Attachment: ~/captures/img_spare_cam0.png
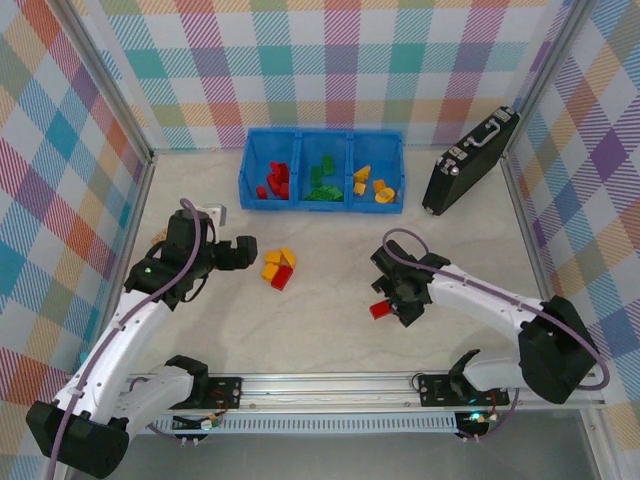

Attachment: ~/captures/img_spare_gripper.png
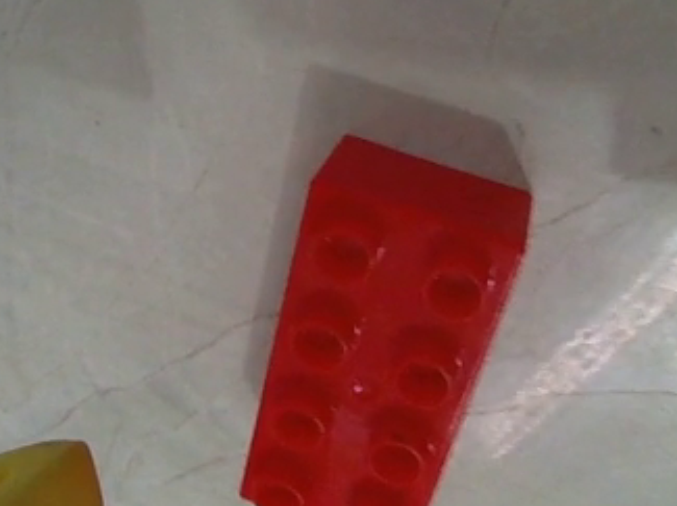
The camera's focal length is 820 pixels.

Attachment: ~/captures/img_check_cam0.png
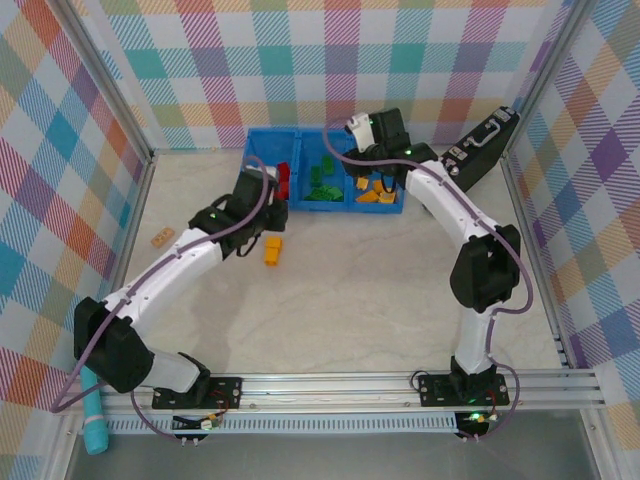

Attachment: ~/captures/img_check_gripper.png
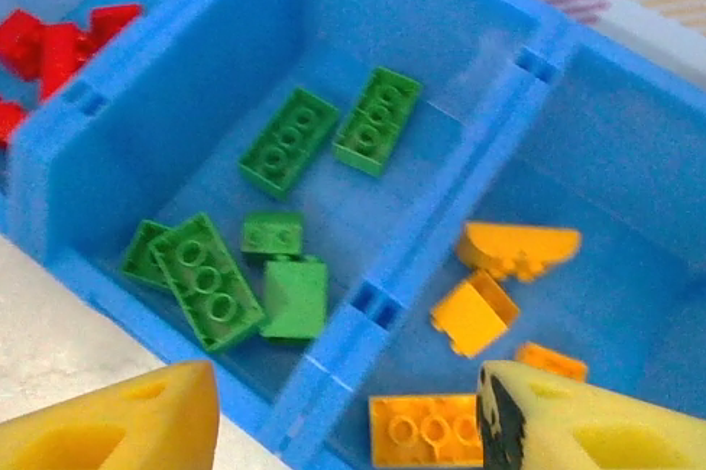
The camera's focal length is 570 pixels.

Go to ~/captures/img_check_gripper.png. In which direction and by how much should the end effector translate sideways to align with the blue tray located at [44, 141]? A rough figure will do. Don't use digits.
Twelve centimetres to the left.

